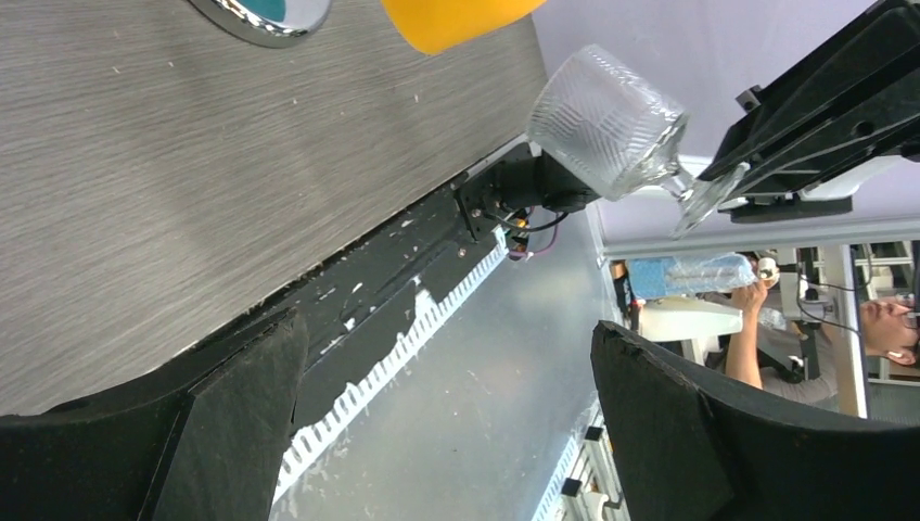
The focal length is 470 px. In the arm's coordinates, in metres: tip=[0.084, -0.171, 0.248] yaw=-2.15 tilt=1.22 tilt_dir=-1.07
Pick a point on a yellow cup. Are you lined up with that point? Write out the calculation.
Yellow cup: at (438, 24)
Going straight down, the gripper lands at: (150, 314)
Offset right in the image ≈ 0.046 m
Offset up in the image ≈ 0.141 m
Image right, in the arm's axes = (cos(yaw), sin(yaw)) = (cos(-2.15), sin(-2.15)) = (-0.547, -0.837)
Image up, in the arm's axes = (-sin(yaw), cos(yaw)) = (0.837, -0.547)
Move = offset right · image right + offset up · image up = 0.046 · (-0.547, -0.837) + 0.141 · (0.837, -0.547) = (0.093, -0.116) m
Target = tip + move = (0.084, -0.171) + (0.093, -0.116) = (0.177, -0.287) m
Distance to move = √(0.093² + (-0.116)²) = 0.149 m
Lined up (within 0.02 m)? 0.149 ≥ 0.02, so no
